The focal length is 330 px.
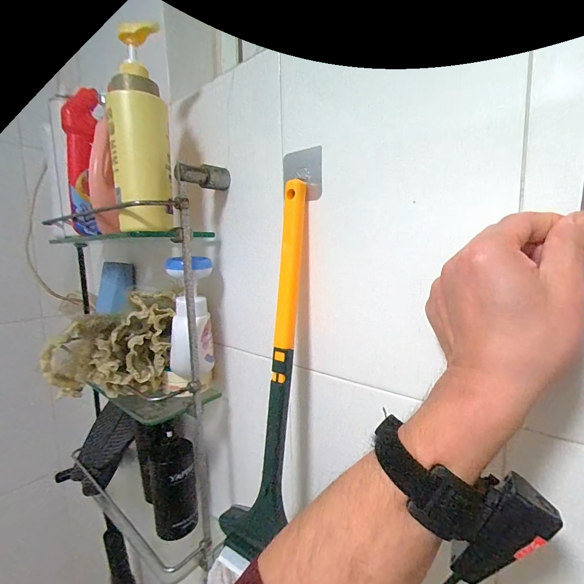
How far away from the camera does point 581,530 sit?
0.260m

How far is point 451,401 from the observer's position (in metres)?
0.201

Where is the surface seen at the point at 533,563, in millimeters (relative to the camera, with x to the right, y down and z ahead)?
(209, 234, 283)

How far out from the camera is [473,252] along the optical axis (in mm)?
214

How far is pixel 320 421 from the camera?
1.433 ft

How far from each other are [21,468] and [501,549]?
3.527 feet

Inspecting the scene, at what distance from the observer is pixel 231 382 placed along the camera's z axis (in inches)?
21.62

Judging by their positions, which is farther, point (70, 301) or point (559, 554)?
point (70, 301)

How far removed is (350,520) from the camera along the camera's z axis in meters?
0.199

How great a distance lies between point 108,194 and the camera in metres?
0.497

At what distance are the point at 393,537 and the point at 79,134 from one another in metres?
0.656

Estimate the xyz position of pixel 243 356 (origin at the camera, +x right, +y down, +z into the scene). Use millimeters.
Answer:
(-82, 108, 553)

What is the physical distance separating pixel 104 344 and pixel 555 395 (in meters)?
0.526

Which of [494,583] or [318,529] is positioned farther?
[494,583]

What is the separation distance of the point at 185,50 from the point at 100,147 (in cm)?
26.0

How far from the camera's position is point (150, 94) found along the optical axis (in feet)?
1.380

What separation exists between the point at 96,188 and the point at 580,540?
0.653 m

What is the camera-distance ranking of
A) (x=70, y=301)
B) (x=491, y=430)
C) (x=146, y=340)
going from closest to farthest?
1. (x=491, y=430)
2. (x=146, y=340)
3. (x=70, y=301)

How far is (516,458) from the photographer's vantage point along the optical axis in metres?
0.283

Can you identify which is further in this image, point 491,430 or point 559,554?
point 559,554

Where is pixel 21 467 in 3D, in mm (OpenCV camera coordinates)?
(-688, 446, 835)

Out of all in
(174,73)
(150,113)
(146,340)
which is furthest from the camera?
(174,73)

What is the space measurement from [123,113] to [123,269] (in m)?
0.355
